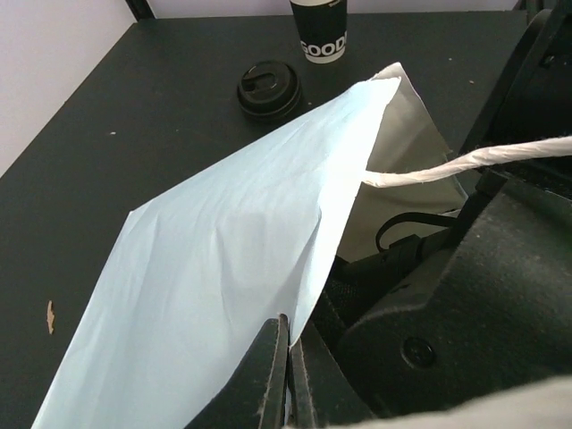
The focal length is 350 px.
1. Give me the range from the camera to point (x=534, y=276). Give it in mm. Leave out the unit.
58
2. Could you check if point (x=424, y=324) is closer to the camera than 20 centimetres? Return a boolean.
True
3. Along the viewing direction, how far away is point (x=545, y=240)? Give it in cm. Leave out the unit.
5.8
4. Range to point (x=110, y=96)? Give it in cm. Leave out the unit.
59.6
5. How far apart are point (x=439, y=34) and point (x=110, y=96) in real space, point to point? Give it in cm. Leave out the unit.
53.8
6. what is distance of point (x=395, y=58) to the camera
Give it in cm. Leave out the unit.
50.2
